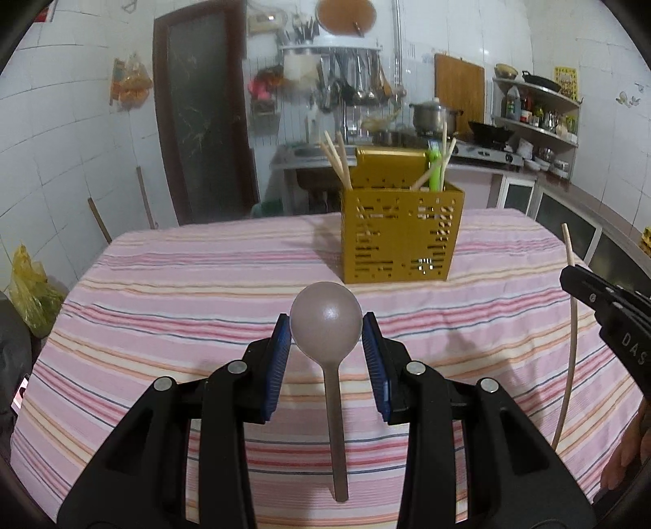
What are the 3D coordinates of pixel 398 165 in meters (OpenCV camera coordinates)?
(0.102, -0.130, 0.323)

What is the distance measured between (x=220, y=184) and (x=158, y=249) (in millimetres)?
1302

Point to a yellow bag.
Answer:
(29, 293)

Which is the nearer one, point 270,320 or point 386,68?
point 270,320

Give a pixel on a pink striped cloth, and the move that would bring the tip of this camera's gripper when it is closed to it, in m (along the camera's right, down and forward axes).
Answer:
(163, 305), offset (-0.224, 0.029, 0.161)

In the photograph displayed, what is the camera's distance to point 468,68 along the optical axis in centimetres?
115.1

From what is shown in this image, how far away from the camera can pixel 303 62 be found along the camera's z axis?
104.3 centimetres

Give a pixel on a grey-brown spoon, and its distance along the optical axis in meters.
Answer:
(337, 427), 0.096 meters

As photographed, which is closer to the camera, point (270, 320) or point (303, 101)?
point (270, 320)

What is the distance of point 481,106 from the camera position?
1.305 metres

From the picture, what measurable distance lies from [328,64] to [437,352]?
1.511 meters

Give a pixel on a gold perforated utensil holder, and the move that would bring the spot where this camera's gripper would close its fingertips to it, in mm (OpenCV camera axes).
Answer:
[401, 240], offset (94, -58, 170)

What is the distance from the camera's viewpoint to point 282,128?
1371 mm

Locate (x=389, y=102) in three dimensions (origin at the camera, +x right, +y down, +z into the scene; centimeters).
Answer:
(39.6, -96.6, 129.9)

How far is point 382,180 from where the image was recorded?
33.6cm

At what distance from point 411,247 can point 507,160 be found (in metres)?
1.320

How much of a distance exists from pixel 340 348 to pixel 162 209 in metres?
1.939

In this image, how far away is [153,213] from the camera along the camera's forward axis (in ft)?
5.134

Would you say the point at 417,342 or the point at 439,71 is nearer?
the point at 417,342

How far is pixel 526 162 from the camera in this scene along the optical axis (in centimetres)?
124.8

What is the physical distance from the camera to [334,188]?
112.6 cm
